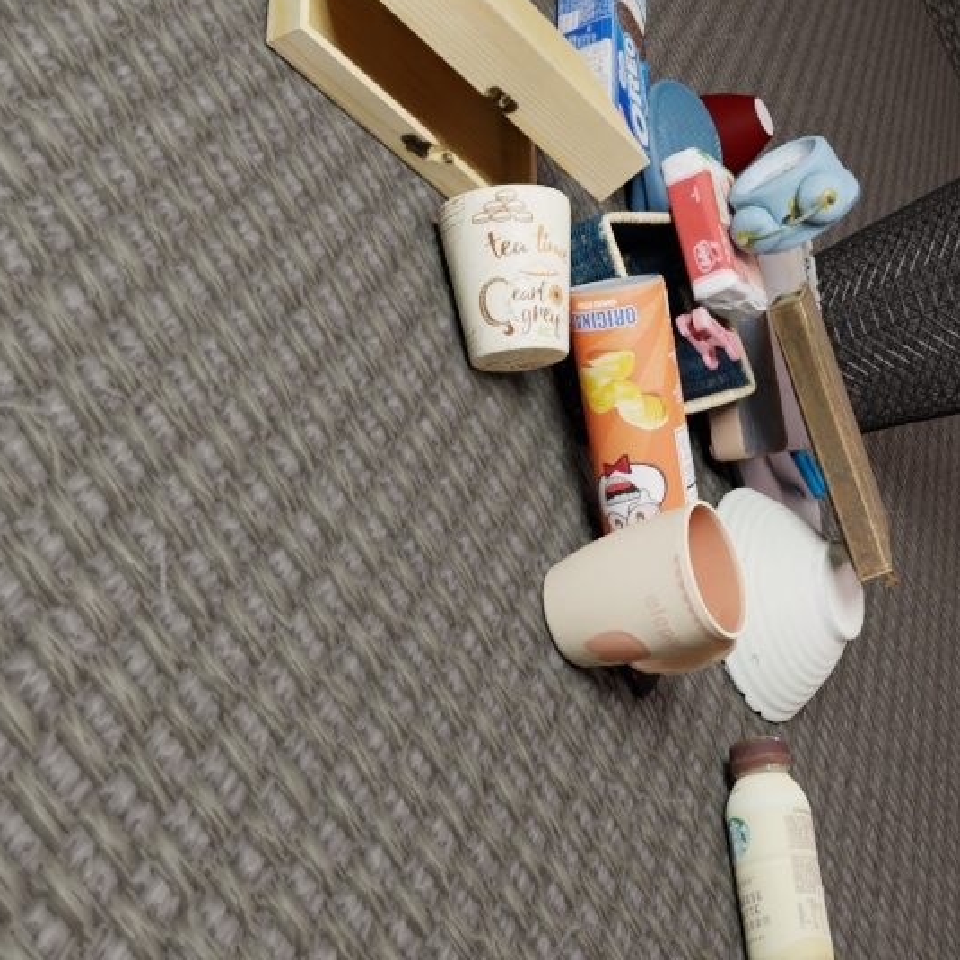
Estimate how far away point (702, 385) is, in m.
1.128
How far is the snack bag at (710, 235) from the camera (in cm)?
119.8
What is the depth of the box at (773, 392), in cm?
131.1
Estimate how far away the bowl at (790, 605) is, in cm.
123.3
